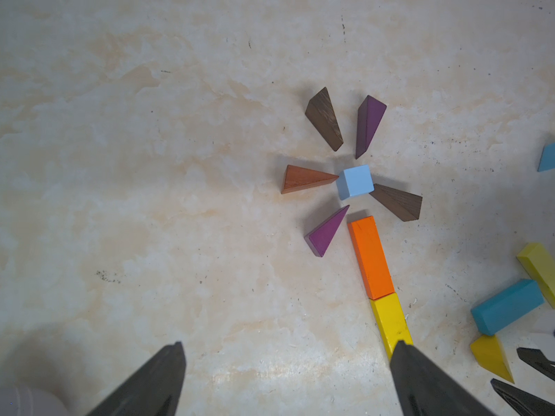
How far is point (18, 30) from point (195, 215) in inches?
10.52

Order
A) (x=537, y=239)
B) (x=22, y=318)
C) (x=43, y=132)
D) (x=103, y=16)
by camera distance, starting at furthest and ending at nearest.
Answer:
1. (x=537, y=239)
2. (x=103, y=16)
3. (x=43, y=132)
4. (x=22, y=318)

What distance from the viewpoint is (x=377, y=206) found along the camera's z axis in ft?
0.95

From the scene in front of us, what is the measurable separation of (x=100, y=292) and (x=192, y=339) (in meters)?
0.11

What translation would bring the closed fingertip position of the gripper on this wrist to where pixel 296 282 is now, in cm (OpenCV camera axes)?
(2.1, 2.6, 17.6)

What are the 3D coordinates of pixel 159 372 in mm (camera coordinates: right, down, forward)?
(-39, 51, 75)

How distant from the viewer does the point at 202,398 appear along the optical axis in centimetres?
24.5

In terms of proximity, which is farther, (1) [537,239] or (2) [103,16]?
(1) [537,239]

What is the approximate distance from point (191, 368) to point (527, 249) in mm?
438

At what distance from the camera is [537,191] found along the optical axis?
1.025 ft

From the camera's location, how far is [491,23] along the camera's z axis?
0.33 metres

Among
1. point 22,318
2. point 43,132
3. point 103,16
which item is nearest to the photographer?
point 22,318

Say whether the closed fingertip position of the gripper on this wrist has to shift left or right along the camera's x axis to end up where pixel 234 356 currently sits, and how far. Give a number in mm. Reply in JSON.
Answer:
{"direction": "left", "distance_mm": 50}

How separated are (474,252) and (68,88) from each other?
0.52 metres

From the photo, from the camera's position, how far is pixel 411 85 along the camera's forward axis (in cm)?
31.1

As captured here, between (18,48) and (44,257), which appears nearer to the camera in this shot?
(44,257)

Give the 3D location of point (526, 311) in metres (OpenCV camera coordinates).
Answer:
(0.311, 0.121, 0.277)

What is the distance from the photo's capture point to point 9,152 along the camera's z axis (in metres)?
0.26

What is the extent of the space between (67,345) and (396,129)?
44.1cm

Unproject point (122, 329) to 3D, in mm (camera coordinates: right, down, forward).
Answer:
(-165, 122, 246)

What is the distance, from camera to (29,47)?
27.0cm

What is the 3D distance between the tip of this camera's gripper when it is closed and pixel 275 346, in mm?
191

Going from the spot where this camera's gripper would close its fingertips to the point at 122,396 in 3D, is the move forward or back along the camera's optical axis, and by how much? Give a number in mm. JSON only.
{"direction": "back", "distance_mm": 28}

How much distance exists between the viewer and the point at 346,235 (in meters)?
0.28

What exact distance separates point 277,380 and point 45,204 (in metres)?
0.31

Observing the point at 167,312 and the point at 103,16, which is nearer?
the point at 167,312

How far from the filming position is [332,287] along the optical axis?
10.71 inches
